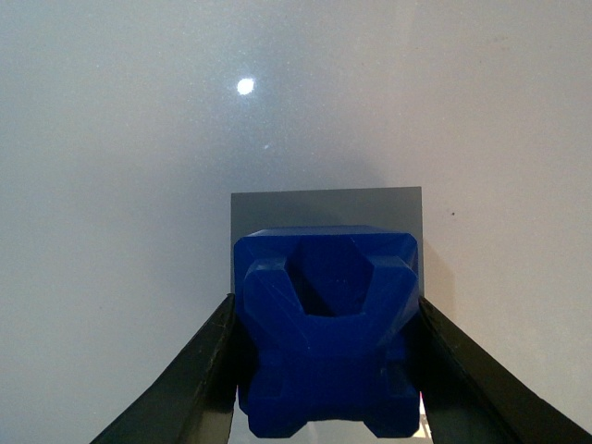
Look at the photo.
Q1. Say the depth of the point at (532, 378). Reply in plain English.
A1. That's 21.8 cm.

Q2. please estimate depth for the point at (461, 183)
Reply in plain English.
A2. Close to 23.1 cm.

Q3. From this vantage point, how far off is the point at (121, 339)? Reply in plain English.
A3. 25.9 cm.

Q4. From this vantage point, how far off is the point at (121, 68)? Reply in plain English.
A4. About 27.3 cm from the camera.

Q5. What's the distance to the point at (162, 61) from the camera position? Reply in plain English.
A5. Close to 26.8 cm.

Q6. Under 20 cm from the camera, the point at (404, 278)? (Y/N)
A6. Y.

Q7. If I'm looking through this camera, how far away is the point at (146, 109)? Reply in plain English.
A7. It's about 26.8 cm away.

